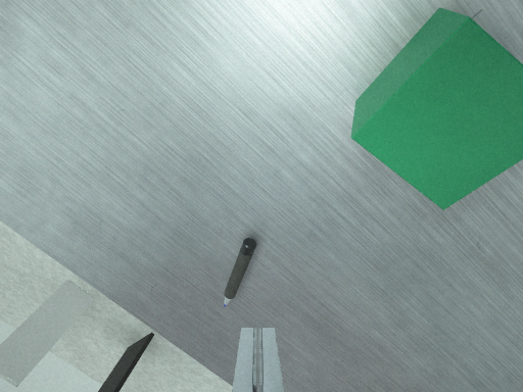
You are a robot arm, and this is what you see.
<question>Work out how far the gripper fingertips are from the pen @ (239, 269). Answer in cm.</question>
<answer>About 10.0 cm from the pen @ (239, 269).</answer>
